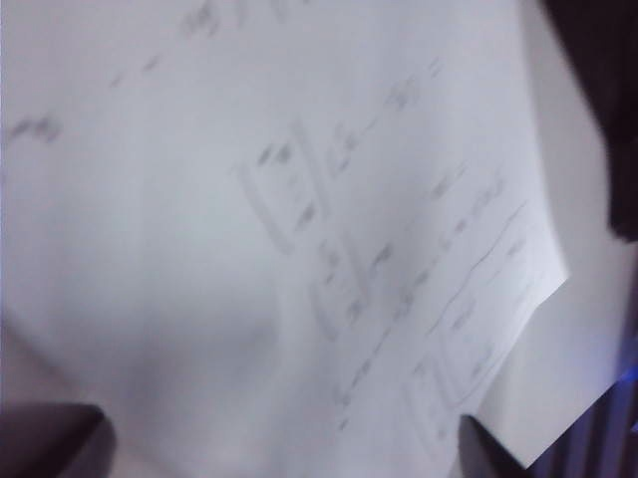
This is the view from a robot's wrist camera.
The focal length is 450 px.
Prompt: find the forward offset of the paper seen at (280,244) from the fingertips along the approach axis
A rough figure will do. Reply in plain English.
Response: Projected onto the approach axis, the distance from the fingertips to the paper seen at (280,244) comes to 4 cm.

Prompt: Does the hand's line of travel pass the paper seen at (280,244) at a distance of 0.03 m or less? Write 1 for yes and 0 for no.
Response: 1

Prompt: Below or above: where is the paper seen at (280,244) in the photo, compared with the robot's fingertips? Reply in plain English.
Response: In the photo, the paper seen at (280,244) is above the robot's fingertips.

